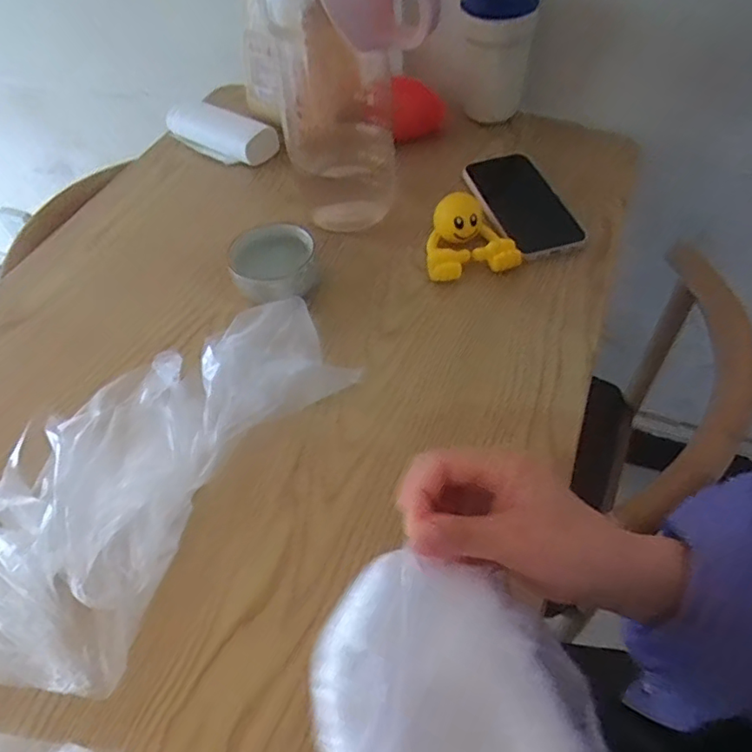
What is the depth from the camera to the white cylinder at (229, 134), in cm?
73.6
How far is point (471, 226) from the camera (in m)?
0.545
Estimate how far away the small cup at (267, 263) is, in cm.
54.8
